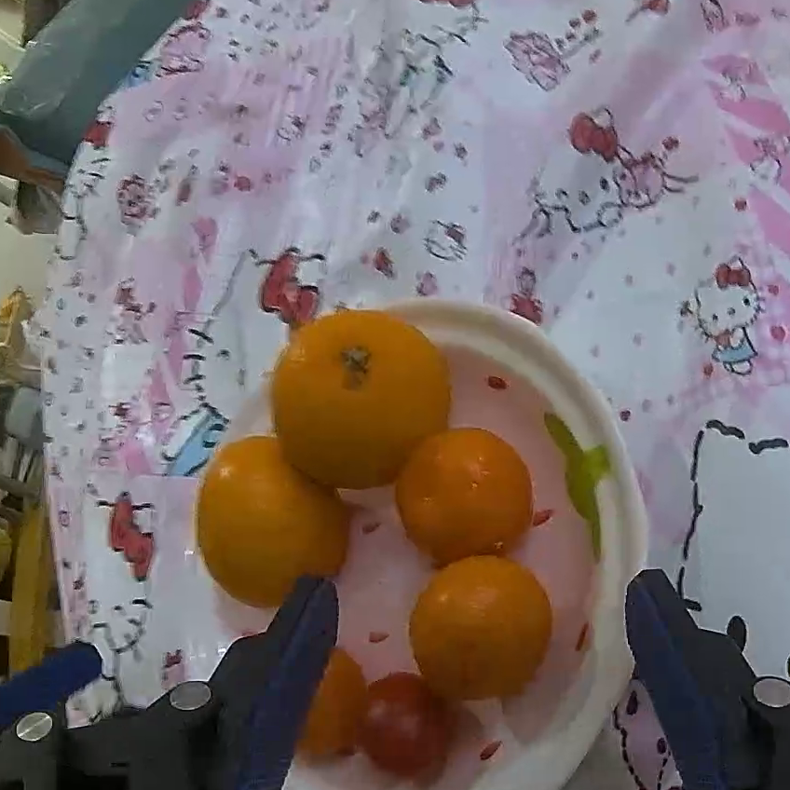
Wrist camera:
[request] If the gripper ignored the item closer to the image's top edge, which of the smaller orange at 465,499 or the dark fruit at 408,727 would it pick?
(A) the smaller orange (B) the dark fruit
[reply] (B) the dark fruit
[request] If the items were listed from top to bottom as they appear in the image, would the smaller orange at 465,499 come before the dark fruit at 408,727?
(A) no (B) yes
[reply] (B) yes
